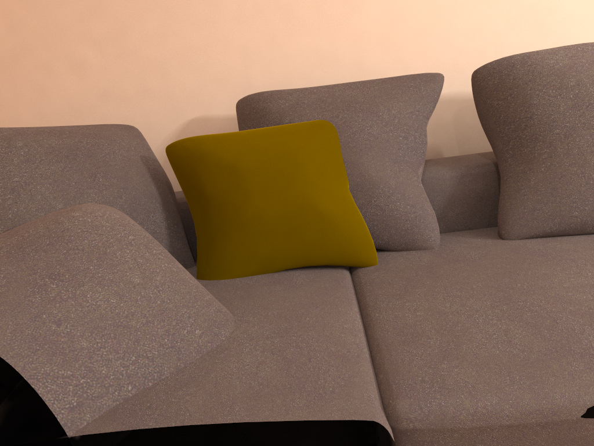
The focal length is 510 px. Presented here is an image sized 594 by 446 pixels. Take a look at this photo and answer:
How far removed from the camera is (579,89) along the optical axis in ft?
5.04

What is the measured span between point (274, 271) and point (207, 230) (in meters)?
0.24

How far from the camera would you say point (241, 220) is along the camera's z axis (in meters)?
1.52

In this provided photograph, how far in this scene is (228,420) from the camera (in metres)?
0.87

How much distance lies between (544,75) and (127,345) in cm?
141

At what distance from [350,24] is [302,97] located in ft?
1.57

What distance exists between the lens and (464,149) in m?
2.20

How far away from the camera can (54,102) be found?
217 centimetres

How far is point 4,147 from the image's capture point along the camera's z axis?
56.9 inches

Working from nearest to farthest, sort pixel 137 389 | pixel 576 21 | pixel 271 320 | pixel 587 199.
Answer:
1. pixel 137 389
2. pixel 271 320
3. pixel 587 199
4. pixel 576 21

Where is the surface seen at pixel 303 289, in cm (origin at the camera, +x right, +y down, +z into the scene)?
(2, 18, 140)

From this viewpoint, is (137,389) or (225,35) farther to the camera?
(225,35)

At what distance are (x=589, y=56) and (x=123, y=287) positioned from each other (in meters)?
1.52

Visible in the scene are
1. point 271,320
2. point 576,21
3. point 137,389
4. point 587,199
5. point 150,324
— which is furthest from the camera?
point 576,21

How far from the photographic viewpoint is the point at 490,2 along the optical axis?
204cm

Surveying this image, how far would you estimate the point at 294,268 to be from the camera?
5.19 ft

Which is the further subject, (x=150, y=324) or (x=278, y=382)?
(x=150, y=324)

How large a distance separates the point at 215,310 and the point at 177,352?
16 centimetres

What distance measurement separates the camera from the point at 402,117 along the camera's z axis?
172cm

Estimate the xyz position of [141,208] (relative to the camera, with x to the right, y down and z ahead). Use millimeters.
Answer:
(-483, -44, 1596)

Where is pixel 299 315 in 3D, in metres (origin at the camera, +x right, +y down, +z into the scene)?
(0.01, 0.22, 1.24)

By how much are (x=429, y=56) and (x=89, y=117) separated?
1446 millimetres
